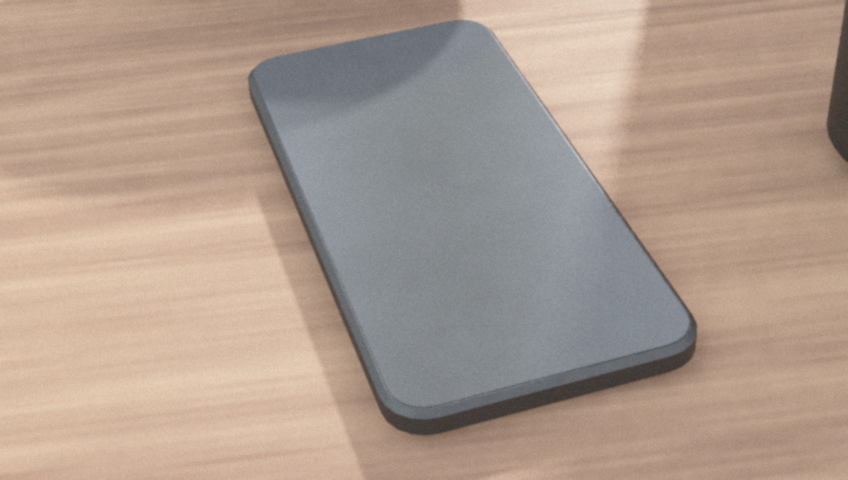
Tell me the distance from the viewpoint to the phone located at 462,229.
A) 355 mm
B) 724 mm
A
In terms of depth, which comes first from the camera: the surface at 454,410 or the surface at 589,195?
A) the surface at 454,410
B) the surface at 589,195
A
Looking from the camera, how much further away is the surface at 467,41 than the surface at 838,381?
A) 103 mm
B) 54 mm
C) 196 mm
A
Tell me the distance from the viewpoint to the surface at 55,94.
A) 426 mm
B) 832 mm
A
